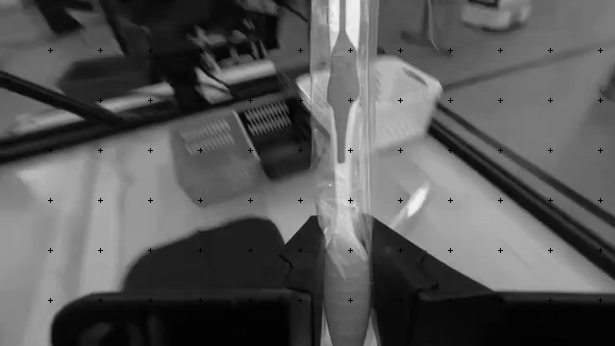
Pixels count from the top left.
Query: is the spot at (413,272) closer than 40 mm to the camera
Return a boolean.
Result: false
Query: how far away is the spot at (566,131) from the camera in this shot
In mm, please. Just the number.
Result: 1866
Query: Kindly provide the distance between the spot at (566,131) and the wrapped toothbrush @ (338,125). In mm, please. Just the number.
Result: 2369
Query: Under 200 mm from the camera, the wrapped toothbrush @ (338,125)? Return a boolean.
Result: true
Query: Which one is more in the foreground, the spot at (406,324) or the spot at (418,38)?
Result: spot at (406,324)
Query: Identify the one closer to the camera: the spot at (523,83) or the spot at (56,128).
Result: spot at (56,128)
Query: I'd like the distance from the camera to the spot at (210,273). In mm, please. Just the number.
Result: 354
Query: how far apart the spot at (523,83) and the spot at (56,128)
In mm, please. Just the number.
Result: 2803
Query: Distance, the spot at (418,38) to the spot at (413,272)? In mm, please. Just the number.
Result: 3381
